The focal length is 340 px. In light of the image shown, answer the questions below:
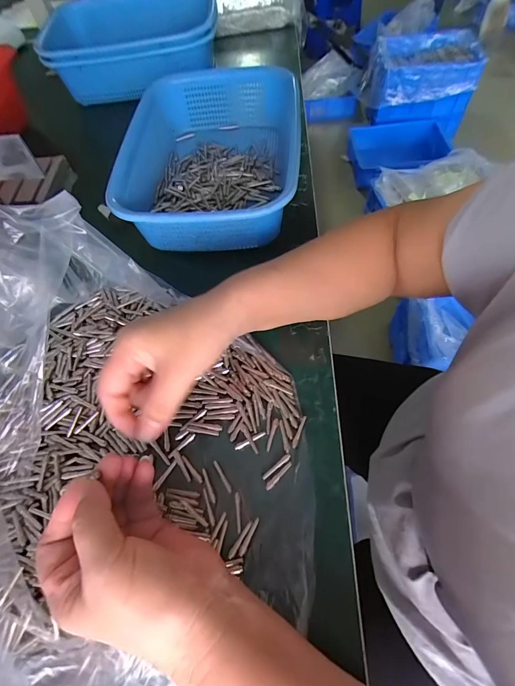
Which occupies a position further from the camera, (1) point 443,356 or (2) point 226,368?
(1) point 443,356

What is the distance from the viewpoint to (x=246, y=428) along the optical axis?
0.998ft

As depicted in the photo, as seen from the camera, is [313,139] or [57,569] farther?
[313,139]

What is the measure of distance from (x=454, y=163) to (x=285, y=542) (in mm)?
1427

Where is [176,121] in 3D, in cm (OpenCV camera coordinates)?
(-12.3, -33.6, 52.3)

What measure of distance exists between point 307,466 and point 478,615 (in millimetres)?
135

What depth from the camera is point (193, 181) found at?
1.523 feet

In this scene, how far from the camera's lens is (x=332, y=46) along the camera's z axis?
2.004 meters

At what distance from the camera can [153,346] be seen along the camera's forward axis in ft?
0.802

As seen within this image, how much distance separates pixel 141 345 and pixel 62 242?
5.54 inches

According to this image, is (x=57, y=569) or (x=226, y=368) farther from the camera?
(x=226, y=368)

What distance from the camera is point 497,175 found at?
0.234 metres

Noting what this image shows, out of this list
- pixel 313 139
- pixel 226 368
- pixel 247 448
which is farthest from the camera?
pixel 313 139

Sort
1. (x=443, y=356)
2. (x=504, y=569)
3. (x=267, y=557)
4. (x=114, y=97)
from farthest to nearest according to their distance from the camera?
(x=443, y=356), (x=114, y=97), (x=267, y=557), (x=504, y=569)

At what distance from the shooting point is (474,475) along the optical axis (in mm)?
220

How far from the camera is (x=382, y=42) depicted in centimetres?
171.8

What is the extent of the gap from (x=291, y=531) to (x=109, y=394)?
0.566 feet

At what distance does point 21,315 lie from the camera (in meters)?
0.317

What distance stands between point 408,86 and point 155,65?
1.429 meters

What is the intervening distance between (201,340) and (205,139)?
0.423 meters

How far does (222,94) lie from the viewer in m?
0.503

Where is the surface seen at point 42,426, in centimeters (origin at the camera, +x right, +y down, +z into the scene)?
(-19.8, 7.7, 31.6)

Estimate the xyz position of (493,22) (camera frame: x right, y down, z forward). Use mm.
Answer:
(1091, -1484, 1592)
